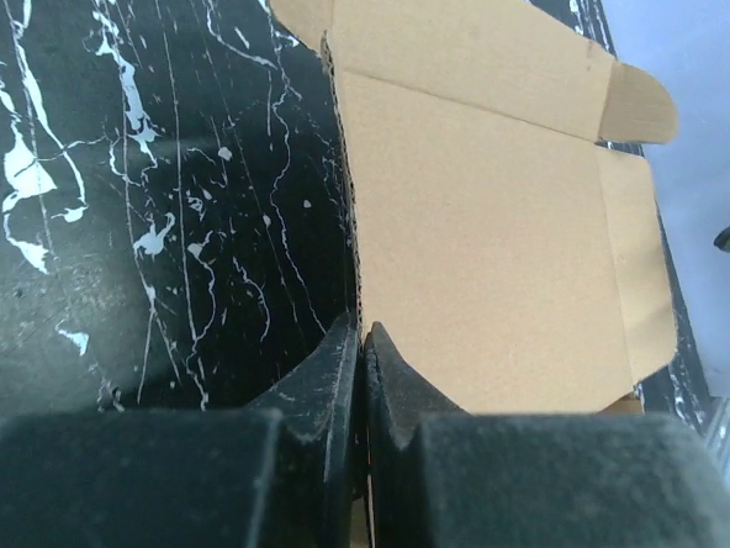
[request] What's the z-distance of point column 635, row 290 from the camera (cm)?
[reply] Roughly 32.5 cm.
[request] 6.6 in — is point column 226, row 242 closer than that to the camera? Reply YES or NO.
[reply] NO.
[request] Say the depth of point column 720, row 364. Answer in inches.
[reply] Roughly 27.1 in.
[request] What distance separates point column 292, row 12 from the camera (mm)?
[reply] Roughly 152 mm.
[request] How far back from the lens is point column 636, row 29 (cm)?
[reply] Roughly 63.9 cm.
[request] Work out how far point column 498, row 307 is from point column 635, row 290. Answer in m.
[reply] Roughly 0.154 m.
